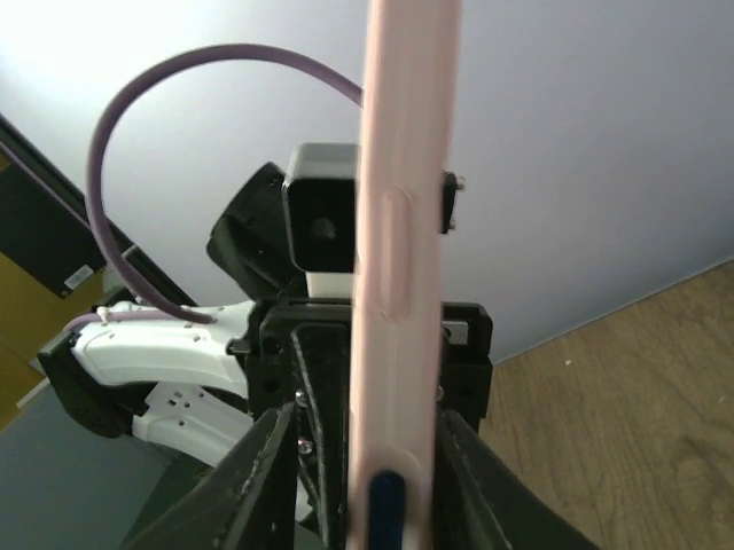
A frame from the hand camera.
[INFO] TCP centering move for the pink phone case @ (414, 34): right: 0.5 centimeters, then up: 7.5 centimeters
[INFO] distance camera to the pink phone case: 5.9 centimeters
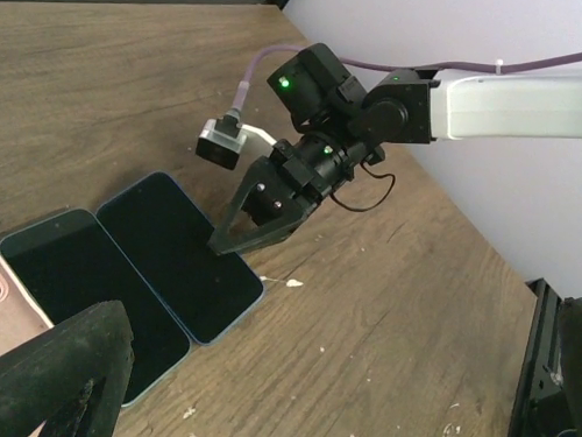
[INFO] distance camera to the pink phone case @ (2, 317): 29.3 centimeters
